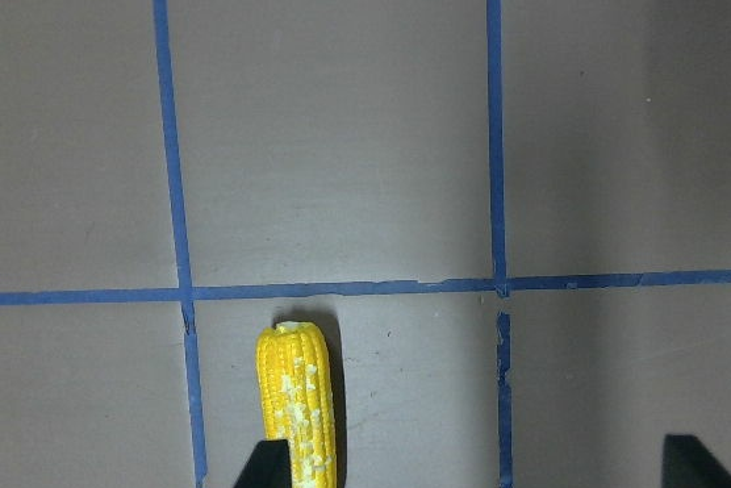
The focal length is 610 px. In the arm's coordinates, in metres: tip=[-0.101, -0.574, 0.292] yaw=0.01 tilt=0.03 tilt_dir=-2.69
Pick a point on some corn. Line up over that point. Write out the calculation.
Corn: pixel (293, 366)
Spot straight below the gripper: (452, 263)
Offset right in the image ≈ -0.110 m
Offset up in the image ≈ -0.062 m
Image right, in the arm's axes = (cos(yaw), sin(yaw)) = (cos(0.01), sin(0.01)) = (1.000, 0.010)
Image up, in the arm's axes = (-sin(yaw), cos(yaw)) = (-0.010, 1.000)
Move = offset right · image right + offset up · image up = -0.110 · (1.000, 0.010) + (-0.062) · (-0.010, 1.000) = (-0.109, -0.063) m
Goal = tip + move = (-0.101, -0.574) + (-0.109, -0.063) = (-0.210, -0.637) m
Distance to move = √((-0.109)² + (-0.063)²) = 0.126 m
Lined up before the move (within 0.02 m)? 0.126 ≥ 0.02, so no
